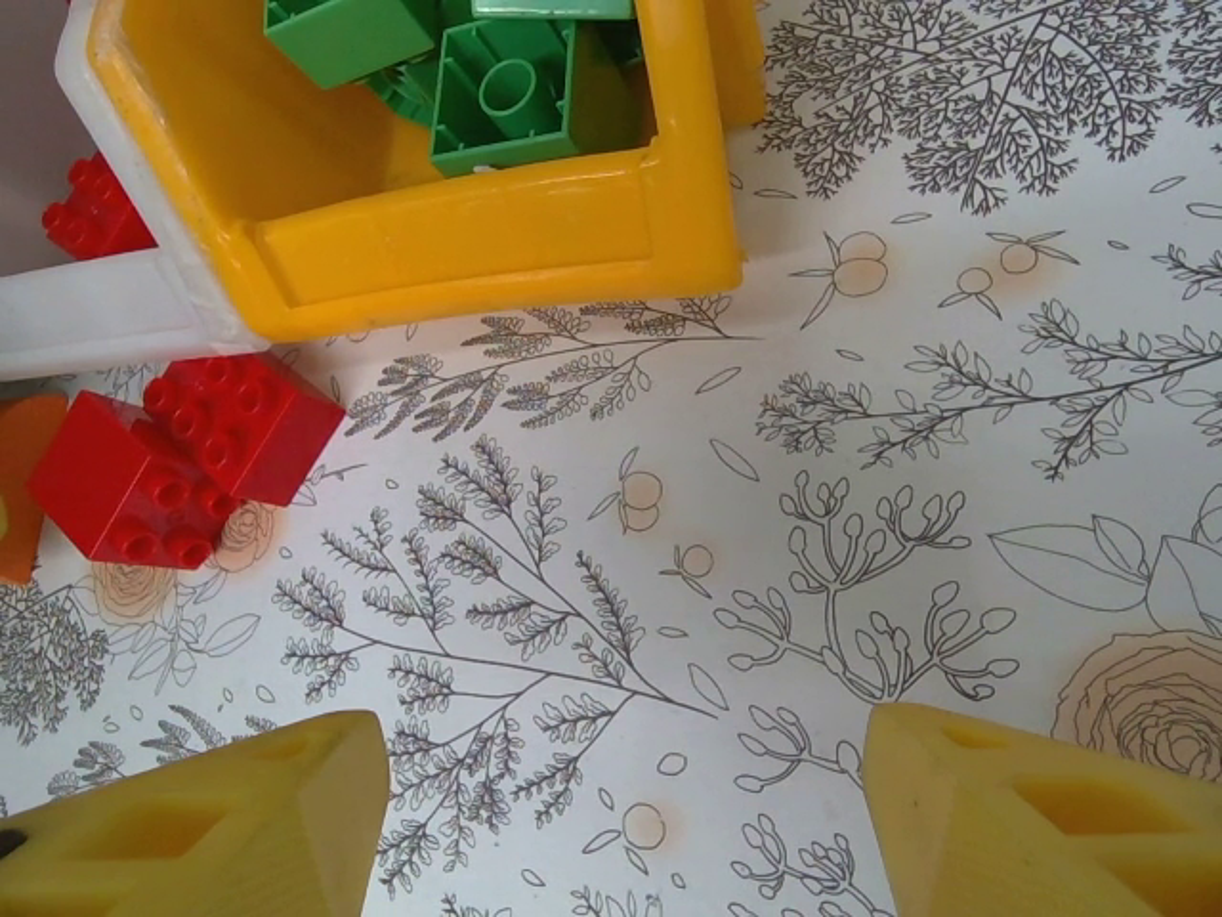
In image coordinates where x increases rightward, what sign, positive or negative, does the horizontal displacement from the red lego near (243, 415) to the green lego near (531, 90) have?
Positive
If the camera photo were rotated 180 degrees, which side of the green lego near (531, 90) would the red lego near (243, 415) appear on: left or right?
Right
